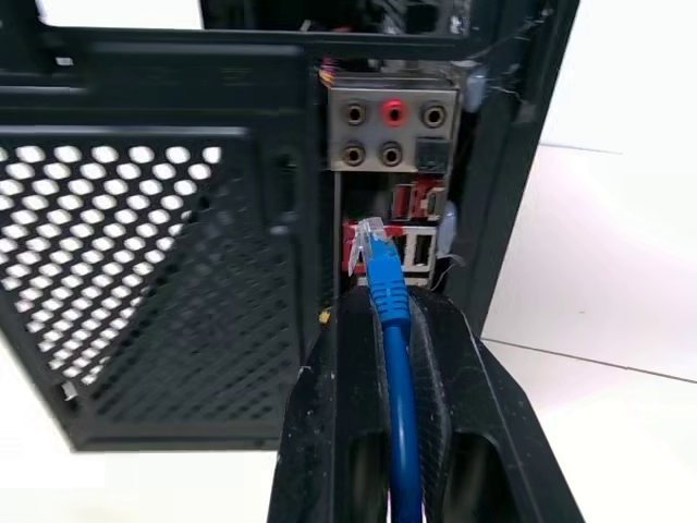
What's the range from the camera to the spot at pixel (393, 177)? About 14.2 centimeters
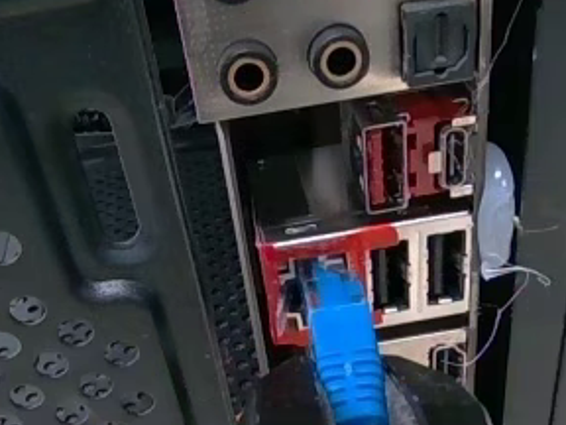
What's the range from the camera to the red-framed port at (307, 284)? About 11.6 centimeters
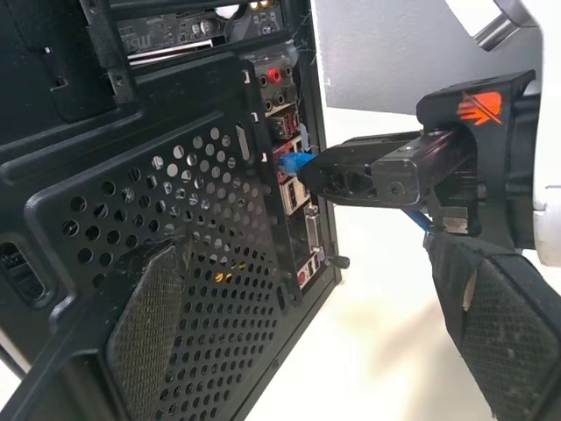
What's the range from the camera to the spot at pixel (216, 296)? About 16.4 centimeters
